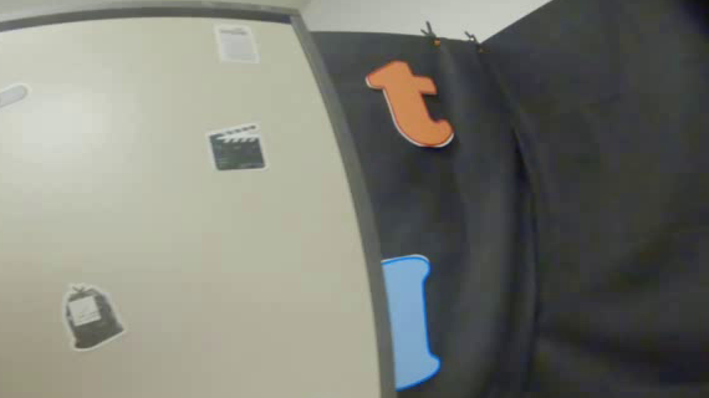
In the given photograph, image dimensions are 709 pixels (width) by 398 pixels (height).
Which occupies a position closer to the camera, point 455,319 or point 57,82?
point 57,82

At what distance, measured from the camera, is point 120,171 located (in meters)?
0.252

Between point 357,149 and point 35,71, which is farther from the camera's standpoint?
point 357,149

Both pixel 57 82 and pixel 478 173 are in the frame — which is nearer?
pixel 57 82

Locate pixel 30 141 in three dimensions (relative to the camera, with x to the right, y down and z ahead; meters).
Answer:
(-0.220, -0.061, 0.223)

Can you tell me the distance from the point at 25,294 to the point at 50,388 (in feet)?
0.247

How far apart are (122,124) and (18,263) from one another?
14.0 centimetres

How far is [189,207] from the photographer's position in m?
0.271

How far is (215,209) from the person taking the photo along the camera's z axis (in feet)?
0.920

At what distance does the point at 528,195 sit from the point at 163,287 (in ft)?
3.268

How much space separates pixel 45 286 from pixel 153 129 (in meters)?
0.154

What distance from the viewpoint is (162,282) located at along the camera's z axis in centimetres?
24.1

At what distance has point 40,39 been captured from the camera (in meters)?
0.253

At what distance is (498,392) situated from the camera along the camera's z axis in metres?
0.861

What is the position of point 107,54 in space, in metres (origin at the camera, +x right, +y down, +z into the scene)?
(-0.186, -0.152, 0.279)

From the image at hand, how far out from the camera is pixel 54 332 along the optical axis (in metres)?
0.189

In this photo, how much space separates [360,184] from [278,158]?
0.256 ft

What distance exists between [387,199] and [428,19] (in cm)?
100.9

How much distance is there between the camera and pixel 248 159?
30.9 cm

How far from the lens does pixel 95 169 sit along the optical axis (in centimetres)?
24.3

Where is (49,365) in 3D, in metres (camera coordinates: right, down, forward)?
(-0.185, 0.116, 0.180)
